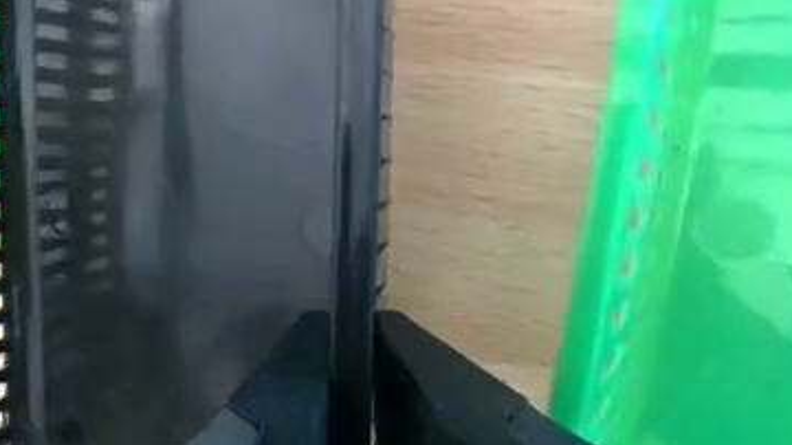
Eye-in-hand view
**Question:** To centre the black basket at 139,150 in the photo, should the camera be panned left or right?
(A) right
(B) left
**Answer:** (B) left

**Question:** If I pad the canvas so the black basket at 139,150 ends up centred, which side needs no padding, left or right?
(A) left
(B) right
**Answer:** (B) right

